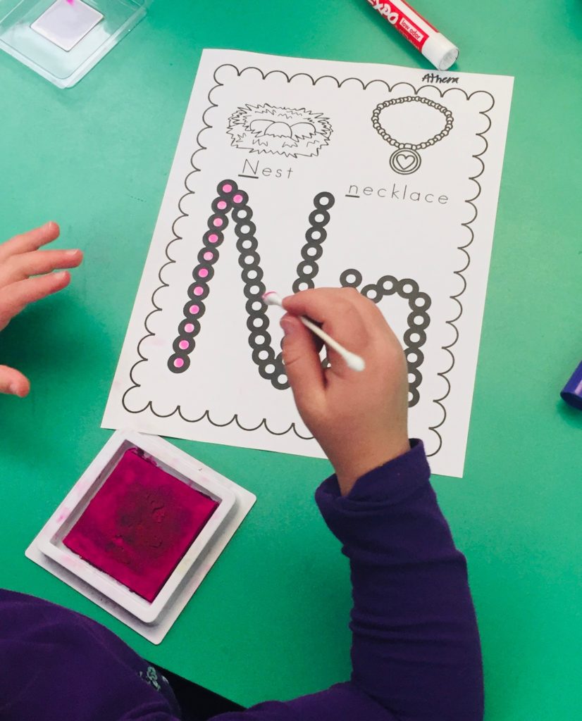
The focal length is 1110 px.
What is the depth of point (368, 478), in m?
0.612
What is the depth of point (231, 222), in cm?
75.9
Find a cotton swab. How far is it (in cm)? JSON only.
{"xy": [322, 334], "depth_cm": 59.1}
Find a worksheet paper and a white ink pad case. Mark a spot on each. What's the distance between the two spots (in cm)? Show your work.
Worksheet paper: at (316, 229), depth ≈ 74.8 cm
White ink pad case: at (186, 557), depth ≈ 68.9 cm
Gap in the image plane ≈ 22.7 cm
Depth gap = 74.8 − 68.9 = 5.9 cm
Straight-line distance = √(gap in the image plane² + depth gap²) = √(22.7² + 5.9²) = 23.5 cm
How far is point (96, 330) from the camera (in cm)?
75.0
